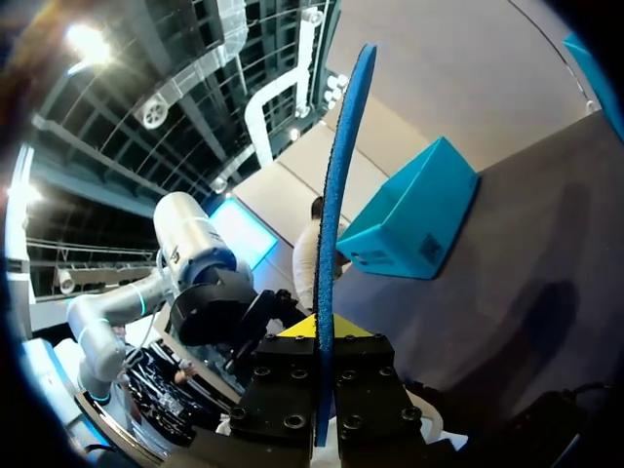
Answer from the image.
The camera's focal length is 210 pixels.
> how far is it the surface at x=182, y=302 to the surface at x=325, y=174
Just about 2264 millimeters.
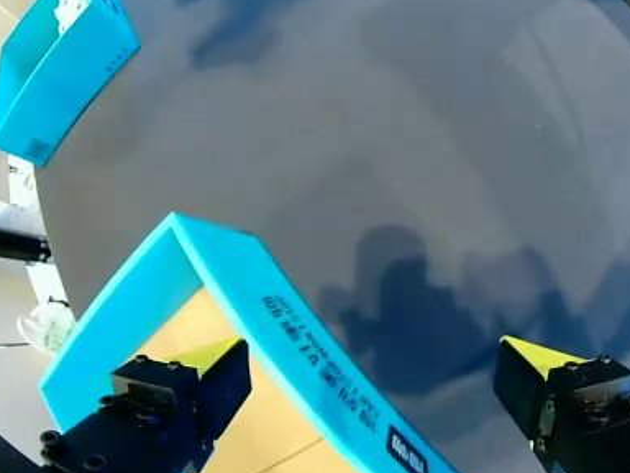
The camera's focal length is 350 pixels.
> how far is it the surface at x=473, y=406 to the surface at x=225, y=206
Just about 344 millimeters.
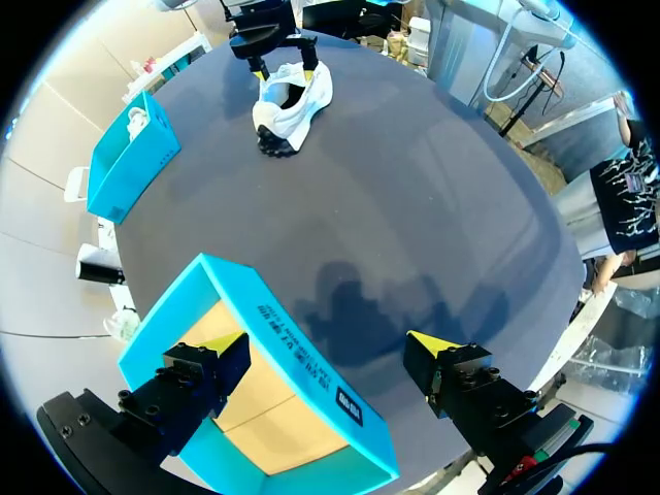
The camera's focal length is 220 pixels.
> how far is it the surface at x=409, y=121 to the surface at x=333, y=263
Just about 348 millimeters.
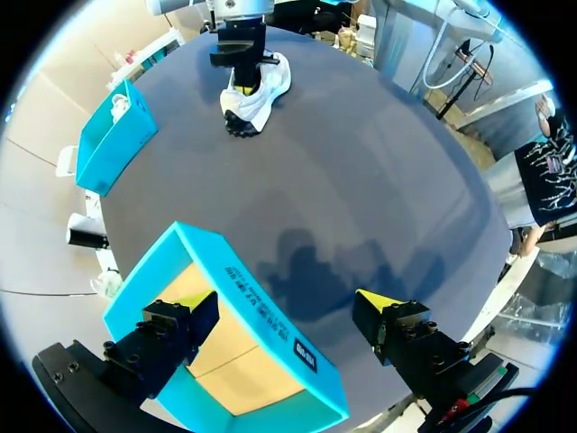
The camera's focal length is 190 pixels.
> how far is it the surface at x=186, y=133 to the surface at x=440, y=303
Just about 744 millimeters.
